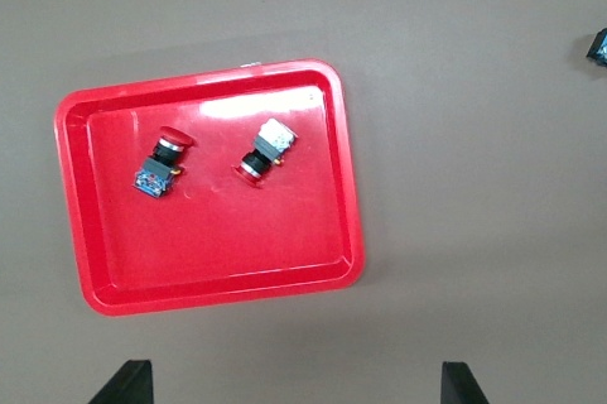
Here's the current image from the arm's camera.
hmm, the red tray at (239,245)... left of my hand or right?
Left.
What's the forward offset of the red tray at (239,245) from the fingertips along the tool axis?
41.8 centimetres.
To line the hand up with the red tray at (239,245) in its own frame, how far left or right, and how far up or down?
9.8 centimetres to the left, 4.4 centimetres down.
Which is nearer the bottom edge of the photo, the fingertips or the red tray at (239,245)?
The fingertips.
